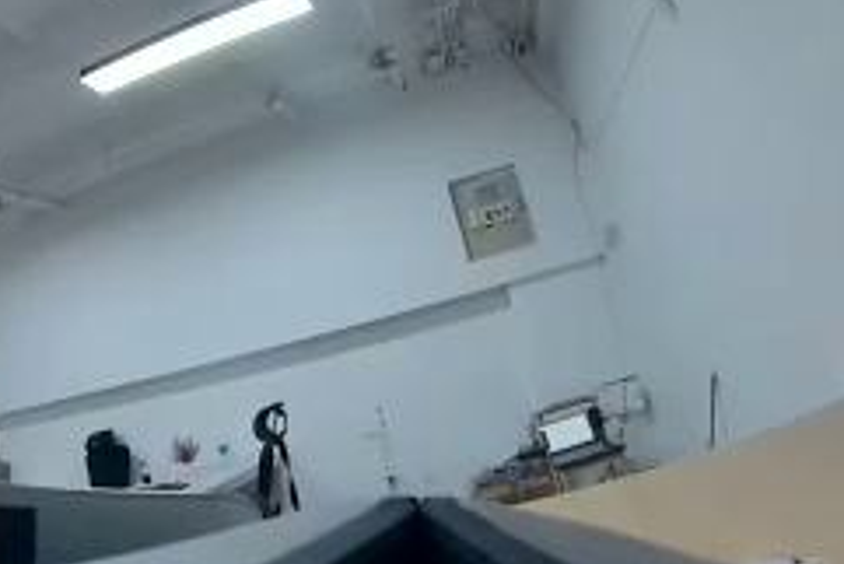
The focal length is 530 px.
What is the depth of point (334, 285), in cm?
357.0
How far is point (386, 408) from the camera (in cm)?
351.1
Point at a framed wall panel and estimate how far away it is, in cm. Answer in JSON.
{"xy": [492, 208], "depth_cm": 345.6}
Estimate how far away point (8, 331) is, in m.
3.980
